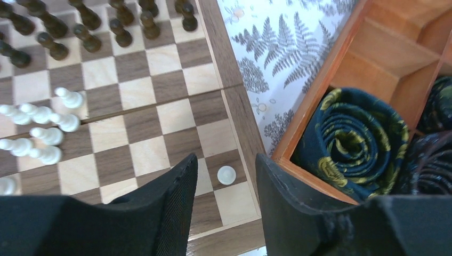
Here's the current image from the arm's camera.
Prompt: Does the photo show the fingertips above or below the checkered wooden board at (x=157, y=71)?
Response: In the photo, the fingertips are below the checkered wooden board at (x=157, y=71).

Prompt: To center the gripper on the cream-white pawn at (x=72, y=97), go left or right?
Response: I'd say left.

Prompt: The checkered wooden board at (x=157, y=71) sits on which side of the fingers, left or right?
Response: Confirmed: left.

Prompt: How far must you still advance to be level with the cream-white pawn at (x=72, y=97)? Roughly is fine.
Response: Around 0.07 m forward.

